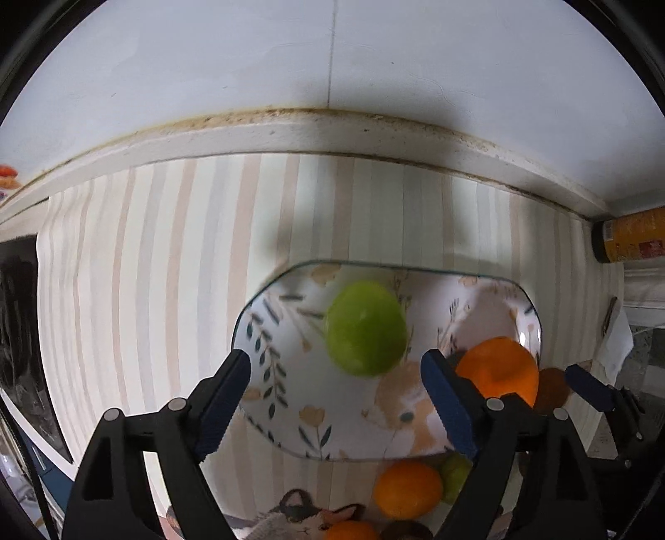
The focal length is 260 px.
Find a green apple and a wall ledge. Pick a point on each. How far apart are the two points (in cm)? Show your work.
Green apple: pixel (366, 328), depth ~ 13.9 cm
Wall ledge: pixel (333, 133), depth ~ 17.0 cm
Difference in the image plane ~ 14.0 cm
Depth difference = 17.0 - 13.9 = 3.1 cm
Straight-line distance = sqrt(difference in the image plane**2 + depth difference**2) = sqrt(14.0**2 + 3.1**2) = 14.3 cm
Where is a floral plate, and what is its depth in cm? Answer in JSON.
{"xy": [291, 407], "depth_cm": 18.5}
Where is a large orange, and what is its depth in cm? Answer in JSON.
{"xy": [499, 369], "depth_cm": 13.6}
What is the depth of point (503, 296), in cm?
18.7
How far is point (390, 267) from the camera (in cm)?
17.4
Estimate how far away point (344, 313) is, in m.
0.143
